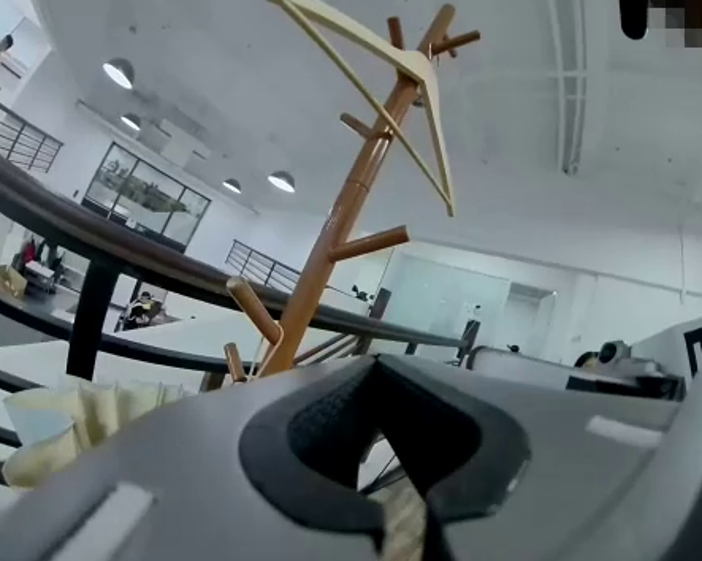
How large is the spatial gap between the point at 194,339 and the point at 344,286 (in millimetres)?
3436

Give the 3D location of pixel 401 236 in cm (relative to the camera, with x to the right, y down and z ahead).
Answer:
(4.9, -4.2, 22.6)

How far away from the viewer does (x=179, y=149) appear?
14.045 feet

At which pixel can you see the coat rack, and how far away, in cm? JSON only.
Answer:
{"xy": [344, 219], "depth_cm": 26.8}

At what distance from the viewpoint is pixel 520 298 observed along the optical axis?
416.8 centimetres

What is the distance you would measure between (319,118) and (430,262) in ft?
11.911

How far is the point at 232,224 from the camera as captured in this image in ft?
21.543

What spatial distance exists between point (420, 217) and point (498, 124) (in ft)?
5.567

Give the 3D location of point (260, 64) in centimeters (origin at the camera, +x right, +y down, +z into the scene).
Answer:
(-147.3, -316.5, 264.1)

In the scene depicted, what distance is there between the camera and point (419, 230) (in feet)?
11.089

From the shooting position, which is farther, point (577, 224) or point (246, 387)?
point (577, 224)

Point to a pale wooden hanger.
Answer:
(370, 53)

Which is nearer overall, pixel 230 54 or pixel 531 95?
pixel 531 95

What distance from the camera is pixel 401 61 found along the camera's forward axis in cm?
22.8

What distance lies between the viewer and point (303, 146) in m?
4.161

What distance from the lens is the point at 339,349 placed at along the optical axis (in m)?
3.344

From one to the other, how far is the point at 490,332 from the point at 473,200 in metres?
2.592

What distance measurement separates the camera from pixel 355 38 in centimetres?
18.1

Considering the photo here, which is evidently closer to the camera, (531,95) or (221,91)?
(531,95)
